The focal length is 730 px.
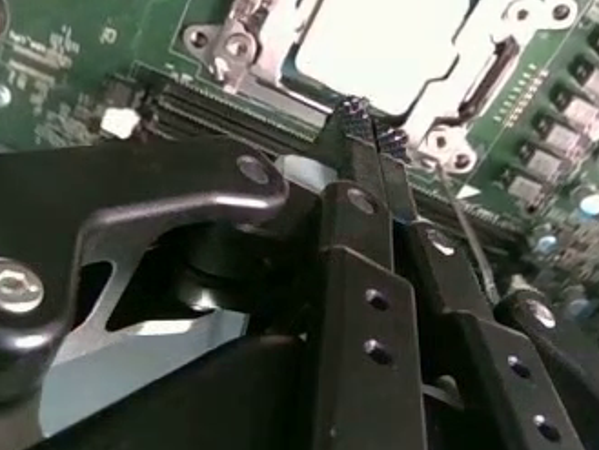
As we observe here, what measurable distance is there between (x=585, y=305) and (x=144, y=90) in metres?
0.172

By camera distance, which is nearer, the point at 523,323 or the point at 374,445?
the point at 374,445

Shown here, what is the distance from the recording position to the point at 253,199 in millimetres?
109

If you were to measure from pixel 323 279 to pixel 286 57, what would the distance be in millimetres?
138

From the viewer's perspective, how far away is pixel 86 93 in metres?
0.231

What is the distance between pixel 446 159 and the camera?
235 mm

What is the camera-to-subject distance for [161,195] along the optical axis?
0.096 metres

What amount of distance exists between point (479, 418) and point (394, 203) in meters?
0.051

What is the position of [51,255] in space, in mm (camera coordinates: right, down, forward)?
(-26, 3, 77)

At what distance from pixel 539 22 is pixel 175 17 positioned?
4.28 inches

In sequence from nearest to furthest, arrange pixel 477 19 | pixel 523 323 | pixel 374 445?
pixel 374 445, pixel 523 323, pixel 477 19

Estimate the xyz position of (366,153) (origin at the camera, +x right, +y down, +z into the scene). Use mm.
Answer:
(13, -14, 143)

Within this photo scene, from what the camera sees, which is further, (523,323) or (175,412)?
(523,323)

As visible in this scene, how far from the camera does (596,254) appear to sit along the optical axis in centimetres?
25.9

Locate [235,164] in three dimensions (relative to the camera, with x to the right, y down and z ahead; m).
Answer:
(-0.010, -0.009, 0.111)

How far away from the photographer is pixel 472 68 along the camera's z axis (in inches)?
8.51

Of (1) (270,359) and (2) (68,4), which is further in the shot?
(2) (68,4)

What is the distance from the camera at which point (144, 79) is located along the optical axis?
0.225m

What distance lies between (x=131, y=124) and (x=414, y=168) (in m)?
0.092

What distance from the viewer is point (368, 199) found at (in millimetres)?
124

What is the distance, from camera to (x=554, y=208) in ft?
0.817

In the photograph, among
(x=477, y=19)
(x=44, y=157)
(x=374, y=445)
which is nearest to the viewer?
(x=374, y=445)
